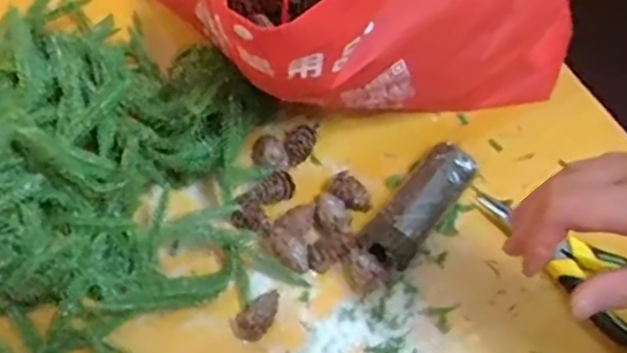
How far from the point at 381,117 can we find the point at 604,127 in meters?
0.185

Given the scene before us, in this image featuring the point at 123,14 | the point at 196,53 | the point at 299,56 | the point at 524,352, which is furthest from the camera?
the point at 123,14

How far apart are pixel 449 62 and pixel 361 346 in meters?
0.236

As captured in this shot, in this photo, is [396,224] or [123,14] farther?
[123,14]

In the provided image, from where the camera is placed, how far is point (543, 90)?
1.864ft

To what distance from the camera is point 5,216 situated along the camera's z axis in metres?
0.438

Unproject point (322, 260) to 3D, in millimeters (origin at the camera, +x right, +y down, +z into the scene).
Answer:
(6, 59, 482)

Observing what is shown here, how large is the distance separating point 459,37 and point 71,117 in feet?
0.975

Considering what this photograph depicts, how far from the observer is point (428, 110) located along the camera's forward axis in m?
0.578

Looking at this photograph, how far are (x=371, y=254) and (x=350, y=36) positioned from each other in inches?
6.21

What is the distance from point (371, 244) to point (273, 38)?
18.1cm

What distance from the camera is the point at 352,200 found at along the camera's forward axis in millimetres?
506

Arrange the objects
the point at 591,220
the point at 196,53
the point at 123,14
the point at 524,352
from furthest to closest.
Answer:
the point at 123,14 → the point at 196,53 → the point at 524,352 → the point at 591,220

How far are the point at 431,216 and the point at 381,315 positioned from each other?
0.260 ft

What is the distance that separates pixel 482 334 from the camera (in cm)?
47.2

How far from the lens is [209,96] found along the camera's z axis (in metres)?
0.481

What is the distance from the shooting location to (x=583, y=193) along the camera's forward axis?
301 millimetres

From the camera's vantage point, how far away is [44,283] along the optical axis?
1.388 feet

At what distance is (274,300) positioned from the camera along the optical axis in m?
0.464

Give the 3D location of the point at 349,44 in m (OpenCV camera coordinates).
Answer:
(0.021, -0.078, 0.408)

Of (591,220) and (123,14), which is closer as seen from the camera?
(591,220)

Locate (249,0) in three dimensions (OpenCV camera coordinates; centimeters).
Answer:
(-4.5, -12.4, 48.3)

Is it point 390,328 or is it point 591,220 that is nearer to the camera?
point 591,220
